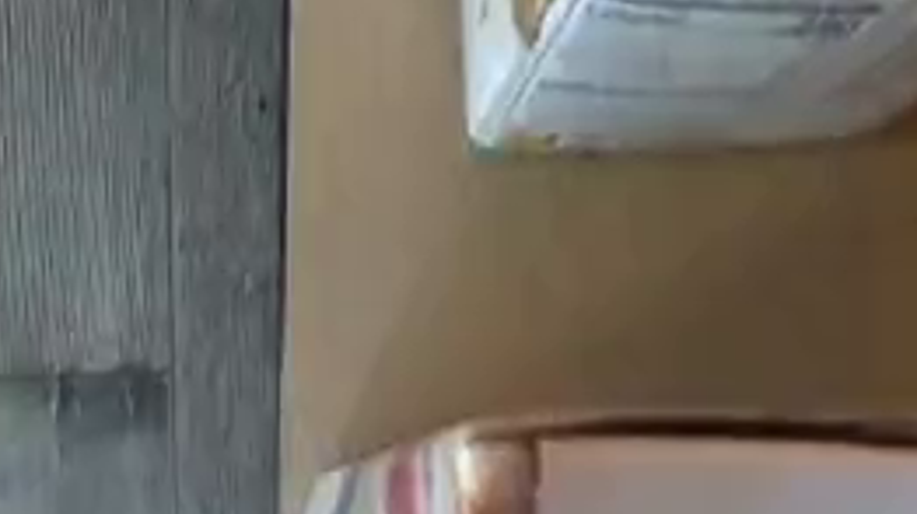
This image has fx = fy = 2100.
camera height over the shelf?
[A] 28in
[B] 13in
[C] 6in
[B] 13in

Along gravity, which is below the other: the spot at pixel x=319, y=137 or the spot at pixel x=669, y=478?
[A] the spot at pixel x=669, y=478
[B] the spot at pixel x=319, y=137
[B] the spot at pixel x=319, y=137

